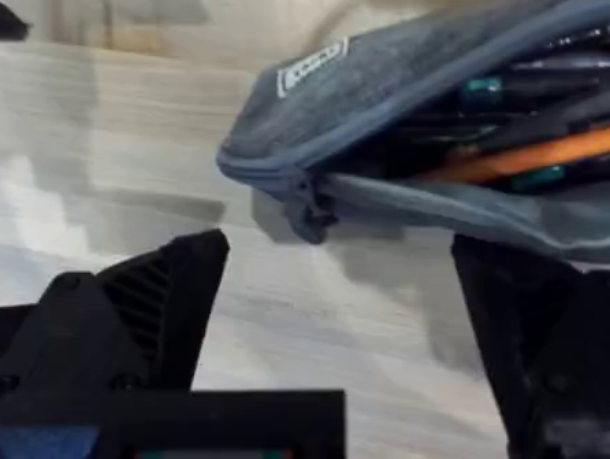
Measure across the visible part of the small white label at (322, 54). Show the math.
Real size ≈ 3.8 cm
Endpoints: (278, 86), (347, 38)
Size in the image = √((347 − 278)² + (86 − 38)²) = 84 px
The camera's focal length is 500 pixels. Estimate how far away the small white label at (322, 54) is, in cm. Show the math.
Depth = focal length × real size / size in the image = 500 × 3.8 / 84 = 22.6 cm
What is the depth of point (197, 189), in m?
0.298
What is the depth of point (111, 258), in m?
0.326
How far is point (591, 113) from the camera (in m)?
0.206
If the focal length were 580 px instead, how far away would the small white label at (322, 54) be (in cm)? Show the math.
Depth = focal length × real size / size in the image = 580 × 3.8 / 84 = 26.2 cm
